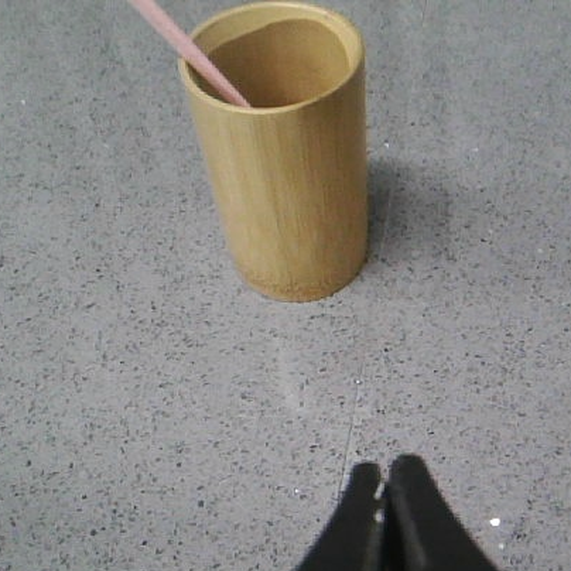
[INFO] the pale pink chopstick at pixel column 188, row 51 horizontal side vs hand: left
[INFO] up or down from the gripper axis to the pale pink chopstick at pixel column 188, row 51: up
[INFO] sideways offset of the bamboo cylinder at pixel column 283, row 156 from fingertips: left 4.8 cm
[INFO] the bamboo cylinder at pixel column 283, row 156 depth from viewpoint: 30.0 cm
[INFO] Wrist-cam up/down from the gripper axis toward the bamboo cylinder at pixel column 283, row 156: up
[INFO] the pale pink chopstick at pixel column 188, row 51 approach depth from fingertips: 21.9 cm
